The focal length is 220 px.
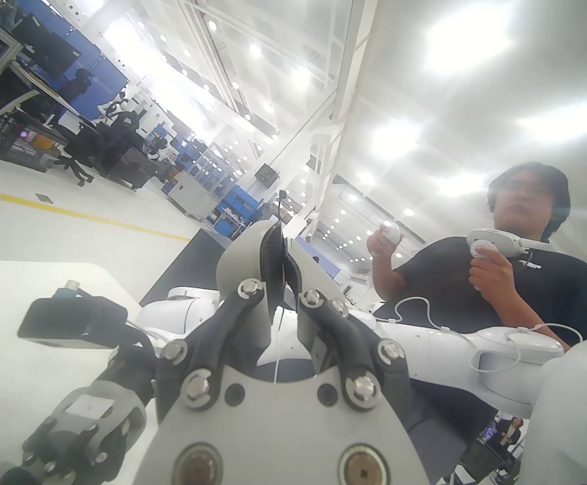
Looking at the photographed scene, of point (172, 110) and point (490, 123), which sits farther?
point (172, 110)

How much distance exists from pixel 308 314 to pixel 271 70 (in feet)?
20.064

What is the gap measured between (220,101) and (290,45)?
10.450 ft

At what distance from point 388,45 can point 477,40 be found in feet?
3.840

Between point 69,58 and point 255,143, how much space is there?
16.225 feet

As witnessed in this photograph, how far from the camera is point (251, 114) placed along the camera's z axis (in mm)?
6445

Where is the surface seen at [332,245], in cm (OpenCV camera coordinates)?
(152.7, 10.1, 712.0)

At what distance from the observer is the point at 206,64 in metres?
5.584

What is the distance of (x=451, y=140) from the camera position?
362.7 centimetres

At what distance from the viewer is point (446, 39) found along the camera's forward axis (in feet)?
8.196

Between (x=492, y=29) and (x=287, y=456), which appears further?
(x=492, y=29)

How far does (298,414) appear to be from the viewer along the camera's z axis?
55mm

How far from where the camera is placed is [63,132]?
2460mm

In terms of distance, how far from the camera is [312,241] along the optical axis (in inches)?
282.40

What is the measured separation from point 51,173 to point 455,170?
616.5 cm

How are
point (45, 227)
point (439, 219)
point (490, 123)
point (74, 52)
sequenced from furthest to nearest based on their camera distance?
point (439, 219)
point (490, 123)
point (74, 52)
point (45, 227)

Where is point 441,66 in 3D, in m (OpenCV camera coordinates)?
(2.151, -2.432, 2.808)

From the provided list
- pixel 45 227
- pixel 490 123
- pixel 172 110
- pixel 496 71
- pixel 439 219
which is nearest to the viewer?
pixel 45 227

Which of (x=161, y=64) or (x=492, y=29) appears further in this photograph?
(x=161, y=64)

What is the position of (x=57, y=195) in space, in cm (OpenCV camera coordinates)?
(-233.3, -48.2, 208.5)

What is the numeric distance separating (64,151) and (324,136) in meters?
4.597

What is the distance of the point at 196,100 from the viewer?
615.0cm

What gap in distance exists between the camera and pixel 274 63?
457.8cm
